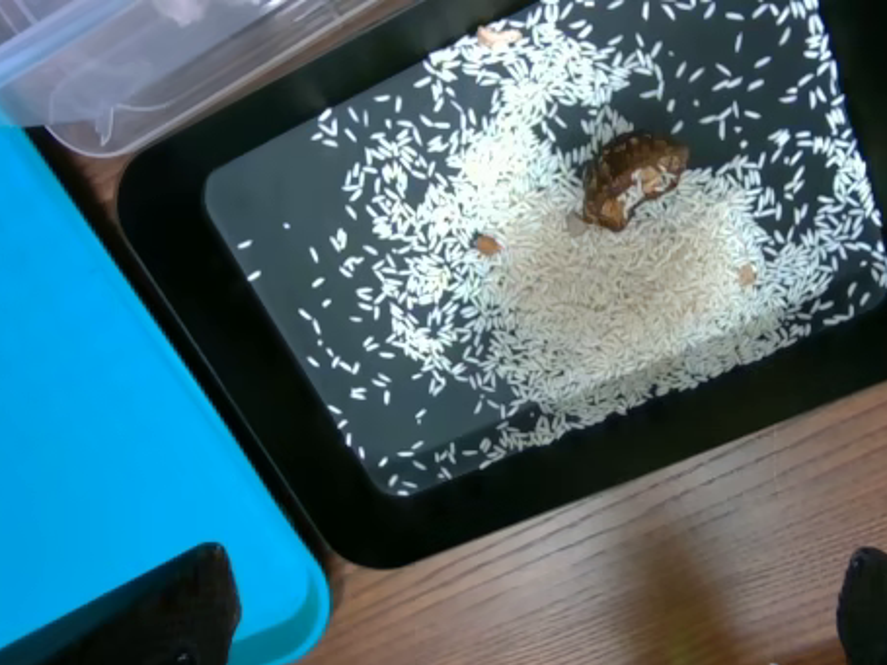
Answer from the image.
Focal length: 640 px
**Question:** Which of these two is further from the camera: the black tray at (386,529), the brown food scrap at (642,158)?
**Answer:** the black tray

**Question:** How wide is the brown food scrap at (642,158) where the fingers would close on it?
**Answer:** 26mm

**Question:** Longest side of the brown food scrap at (642,158) — how long?
**Answer:** 41mm

